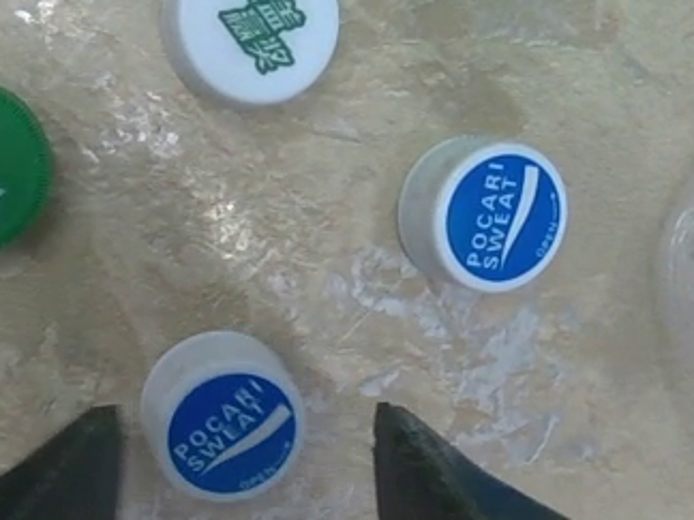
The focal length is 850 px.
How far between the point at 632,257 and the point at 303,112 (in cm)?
8.5

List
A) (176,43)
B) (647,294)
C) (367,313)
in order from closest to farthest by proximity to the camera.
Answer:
(176,43) < (367,313) < (647,294)

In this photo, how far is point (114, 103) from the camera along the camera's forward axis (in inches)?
5.92

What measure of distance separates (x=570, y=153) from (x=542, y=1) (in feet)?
0.104

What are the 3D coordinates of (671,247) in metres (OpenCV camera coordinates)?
(0.073, -0.003, 0.201)

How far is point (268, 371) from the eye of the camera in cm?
15.7

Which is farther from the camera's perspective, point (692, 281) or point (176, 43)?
point (692, 281)

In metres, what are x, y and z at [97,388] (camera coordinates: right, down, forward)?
(-0.048, 0.025, 0.158)

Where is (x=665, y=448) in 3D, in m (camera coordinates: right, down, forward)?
(0.077, 0.046, 0.212)

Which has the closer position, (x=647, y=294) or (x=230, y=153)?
(x=230, y=153)

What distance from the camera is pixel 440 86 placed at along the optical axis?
173 mm

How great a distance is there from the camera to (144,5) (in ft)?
0.491

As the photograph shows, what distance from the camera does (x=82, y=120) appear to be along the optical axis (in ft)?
0.488

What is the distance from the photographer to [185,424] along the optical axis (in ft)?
0.492

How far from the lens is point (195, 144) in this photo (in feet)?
0.515

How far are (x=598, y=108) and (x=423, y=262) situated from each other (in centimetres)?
5.2

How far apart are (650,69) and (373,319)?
0.080 metres

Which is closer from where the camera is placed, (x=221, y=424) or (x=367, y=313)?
(x=221, y=424)

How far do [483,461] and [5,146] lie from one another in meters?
0.123

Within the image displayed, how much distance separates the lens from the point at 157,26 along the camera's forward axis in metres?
0.151

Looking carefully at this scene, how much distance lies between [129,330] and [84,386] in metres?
0.014

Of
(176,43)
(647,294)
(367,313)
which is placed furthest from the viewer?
(647,294)

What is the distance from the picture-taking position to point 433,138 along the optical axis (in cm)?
17.5
